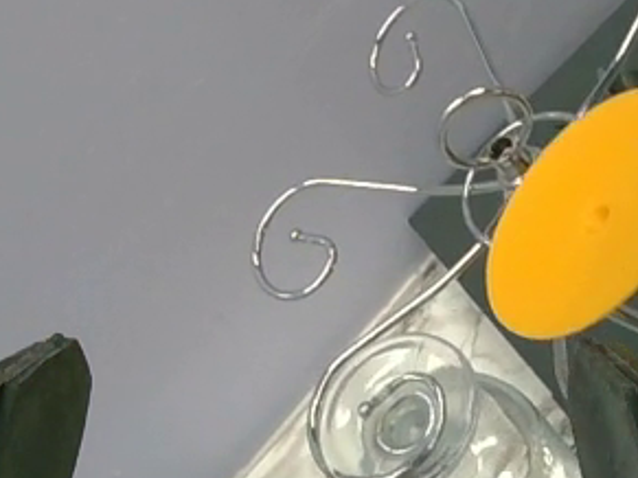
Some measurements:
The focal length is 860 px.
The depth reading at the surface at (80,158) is 64 centimeters.
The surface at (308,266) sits 76 centimeters from the camera.
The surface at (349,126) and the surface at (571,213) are 50 centimeters apart.
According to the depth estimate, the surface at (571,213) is 23 centimeters from the camera.
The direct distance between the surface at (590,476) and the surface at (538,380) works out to 52 centimeters.
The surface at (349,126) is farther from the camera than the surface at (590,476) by 57 centimeters.
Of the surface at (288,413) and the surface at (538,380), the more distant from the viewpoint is the surface at (288,413).
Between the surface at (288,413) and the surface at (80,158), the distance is 32 centimeters.
